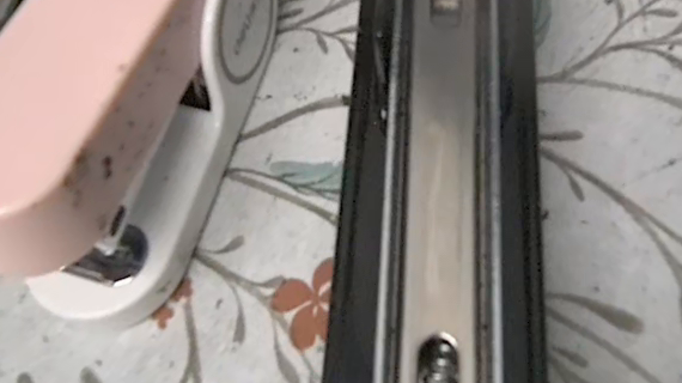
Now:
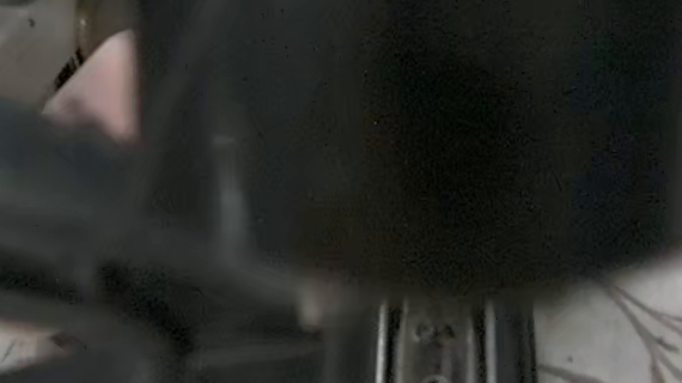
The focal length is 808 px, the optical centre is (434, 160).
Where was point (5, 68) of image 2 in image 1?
out of view
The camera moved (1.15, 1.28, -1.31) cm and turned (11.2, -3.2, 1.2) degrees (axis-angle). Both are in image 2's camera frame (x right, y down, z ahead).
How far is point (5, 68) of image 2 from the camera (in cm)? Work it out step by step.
Same point in image 1: out of view, so can't triangulate
Depth by eye ~ 15.1 cm
